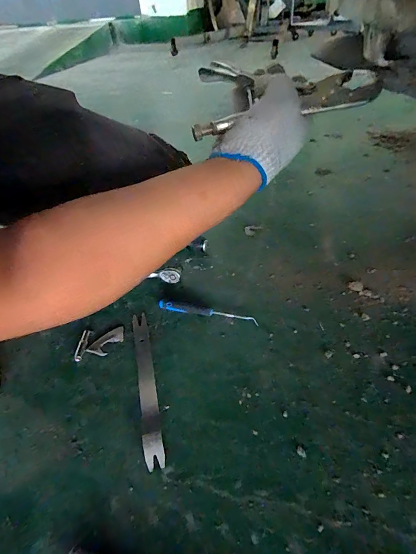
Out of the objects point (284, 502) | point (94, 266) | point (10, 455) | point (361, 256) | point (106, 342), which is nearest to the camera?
point (94, 266)

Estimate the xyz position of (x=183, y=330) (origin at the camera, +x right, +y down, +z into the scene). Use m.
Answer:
(-0.038, 0.082, 0.490)

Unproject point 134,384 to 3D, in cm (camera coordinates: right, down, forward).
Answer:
(-9.8, 14.4, 42.6)

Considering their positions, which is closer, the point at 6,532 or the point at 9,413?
the point at 6,532

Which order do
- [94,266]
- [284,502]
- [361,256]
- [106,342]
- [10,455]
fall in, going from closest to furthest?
[94,266], [284,502], [10,455], [106,342], [361,256]

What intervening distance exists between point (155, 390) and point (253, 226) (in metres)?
0.399

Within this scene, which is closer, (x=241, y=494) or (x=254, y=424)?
(x=241, y=494)

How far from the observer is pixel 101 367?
1.468 feet

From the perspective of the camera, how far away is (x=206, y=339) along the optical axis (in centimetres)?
47.5

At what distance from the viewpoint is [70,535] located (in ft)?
1.002

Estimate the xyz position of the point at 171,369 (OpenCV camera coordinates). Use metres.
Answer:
(-0.050, 0.129, 0.442)

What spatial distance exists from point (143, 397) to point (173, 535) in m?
0.151

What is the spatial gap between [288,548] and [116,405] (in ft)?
0.781

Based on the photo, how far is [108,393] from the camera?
0.420 meters

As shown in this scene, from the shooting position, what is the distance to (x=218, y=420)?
38.6cm

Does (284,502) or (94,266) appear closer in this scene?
(94,266)

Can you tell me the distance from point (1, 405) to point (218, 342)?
0.300 meters

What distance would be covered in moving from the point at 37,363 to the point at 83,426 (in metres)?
0.132

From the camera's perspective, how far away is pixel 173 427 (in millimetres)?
380

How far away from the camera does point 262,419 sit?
1.245 feet

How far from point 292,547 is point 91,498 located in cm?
20.3

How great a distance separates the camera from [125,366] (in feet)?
1.468

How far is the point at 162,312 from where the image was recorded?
518 mm
